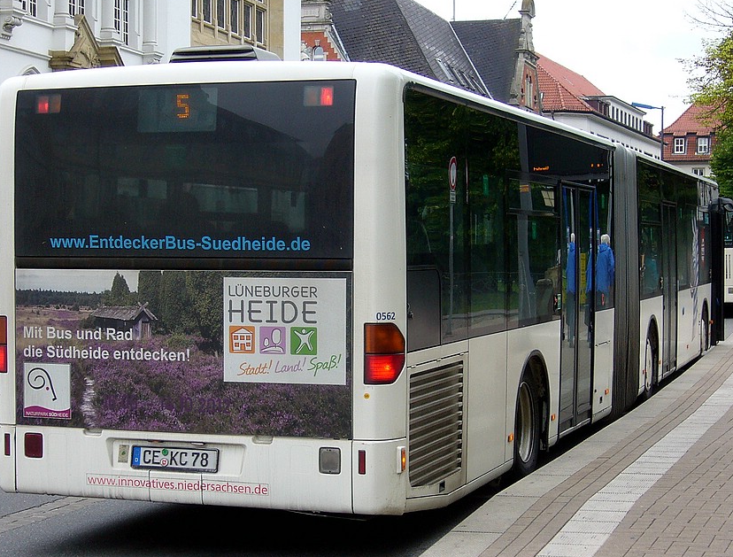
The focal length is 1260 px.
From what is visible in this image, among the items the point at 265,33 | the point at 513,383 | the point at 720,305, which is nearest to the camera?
the point at 513,383

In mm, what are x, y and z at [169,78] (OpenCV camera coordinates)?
(-1075, -1092, 6855)

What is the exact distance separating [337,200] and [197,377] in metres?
1.22

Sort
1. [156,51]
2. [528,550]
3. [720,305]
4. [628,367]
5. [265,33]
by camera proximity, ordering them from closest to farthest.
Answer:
[528,550], [628,367], [720,305], [156,51], [265,33]

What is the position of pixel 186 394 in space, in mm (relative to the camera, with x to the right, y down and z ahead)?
(-968, 623, 6747)

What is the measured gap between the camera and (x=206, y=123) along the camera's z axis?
6774mm

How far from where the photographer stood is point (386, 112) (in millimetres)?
6498

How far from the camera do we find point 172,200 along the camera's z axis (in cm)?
680

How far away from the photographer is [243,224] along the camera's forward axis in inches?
262

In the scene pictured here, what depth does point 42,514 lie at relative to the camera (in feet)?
26.8

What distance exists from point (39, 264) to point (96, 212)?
17.8 inches

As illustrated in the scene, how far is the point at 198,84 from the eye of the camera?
6813 mm

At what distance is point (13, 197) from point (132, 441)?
1552mm

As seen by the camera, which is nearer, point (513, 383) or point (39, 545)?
point (39, 545)

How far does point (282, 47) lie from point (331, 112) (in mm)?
58240

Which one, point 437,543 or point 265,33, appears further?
point 265,33

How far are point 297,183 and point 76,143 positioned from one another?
1.35 meters

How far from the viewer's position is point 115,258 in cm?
686

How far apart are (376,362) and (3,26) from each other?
1356 inches

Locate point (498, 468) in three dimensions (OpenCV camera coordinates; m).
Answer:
(0.87, 1.25, 8.24)

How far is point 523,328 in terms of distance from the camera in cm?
879

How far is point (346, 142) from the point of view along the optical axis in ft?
21.4
